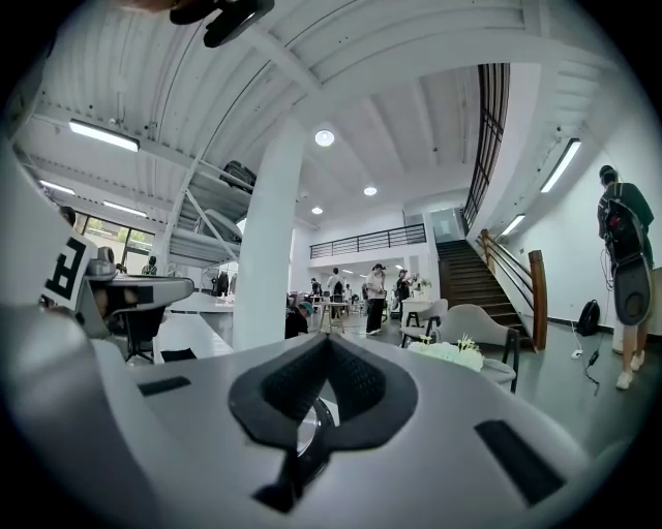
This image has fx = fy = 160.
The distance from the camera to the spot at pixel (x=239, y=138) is one hundred forty-nine centimetres.
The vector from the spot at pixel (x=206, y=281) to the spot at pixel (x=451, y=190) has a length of nine hundred forty-seven centimetres.
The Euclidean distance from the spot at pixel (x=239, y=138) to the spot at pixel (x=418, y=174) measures six hundred fifty-nine centimetres.
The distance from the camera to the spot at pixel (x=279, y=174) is one hundred centimetres.
